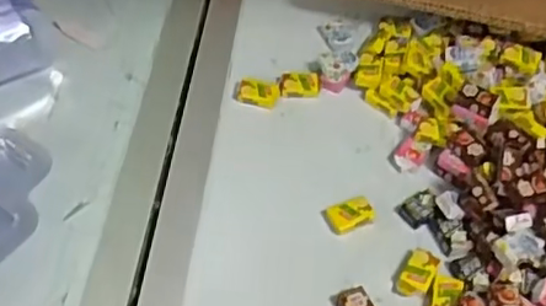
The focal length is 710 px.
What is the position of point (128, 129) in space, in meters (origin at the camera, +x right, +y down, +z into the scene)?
(-0.097, -0.016, 0.482)

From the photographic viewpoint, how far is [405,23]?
54.6 centimetres

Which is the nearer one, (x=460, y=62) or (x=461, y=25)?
(x=460, y=62)

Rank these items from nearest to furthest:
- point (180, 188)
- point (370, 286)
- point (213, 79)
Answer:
point (370, 286) < point (180, 188) < point (213, 79)

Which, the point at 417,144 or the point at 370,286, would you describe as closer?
the point at 370,286

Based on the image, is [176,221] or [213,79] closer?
[176,221]

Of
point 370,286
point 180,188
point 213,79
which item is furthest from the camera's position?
point 213,79

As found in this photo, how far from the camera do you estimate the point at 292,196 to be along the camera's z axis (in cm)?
44.9

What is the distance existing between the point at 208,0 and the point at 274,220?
0.21m

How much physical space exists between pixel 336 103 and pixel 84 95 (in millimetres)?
176

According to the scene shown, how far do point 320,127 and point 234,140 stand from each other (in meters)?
0.06

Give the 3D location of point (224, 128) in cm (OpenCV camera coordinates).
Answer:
(-3.3, -1.7, 48.1)

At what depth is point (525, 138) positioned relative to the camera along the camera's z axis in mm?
449

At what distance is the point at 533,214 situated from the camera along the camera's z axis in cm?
41.7

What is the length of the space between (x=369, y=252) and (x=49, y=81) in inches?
10.08

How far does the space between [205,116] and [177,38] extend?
8.3 centimetres

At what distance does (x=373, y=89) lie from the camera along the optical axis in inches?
19.45

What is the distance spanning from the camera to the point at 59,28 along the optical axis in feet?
1.78

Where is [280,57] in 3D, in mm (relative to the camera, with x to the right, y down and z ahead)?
(6, -71, 528)

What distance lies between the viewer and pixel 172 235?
0.43m

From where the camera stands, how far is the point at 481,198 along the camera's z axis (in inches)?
16.72

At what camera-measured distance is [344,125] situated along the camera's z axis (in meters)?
0.49

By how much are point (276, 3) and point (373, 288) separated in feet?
0.83
